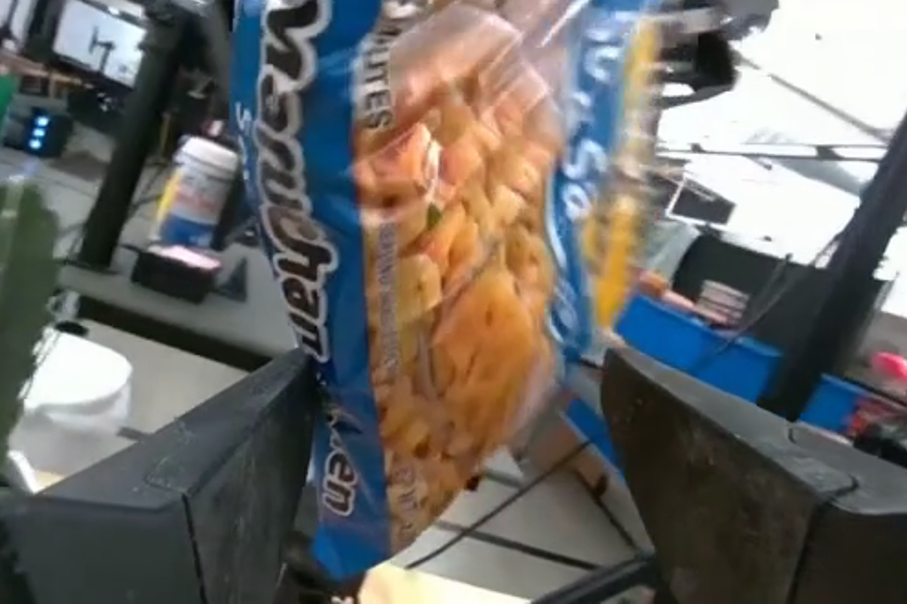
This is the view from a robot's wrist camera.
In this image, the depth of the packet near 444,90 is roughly 3 inches.
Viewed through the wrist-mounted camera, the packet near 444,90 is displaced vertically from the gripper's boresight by 2 inches up.
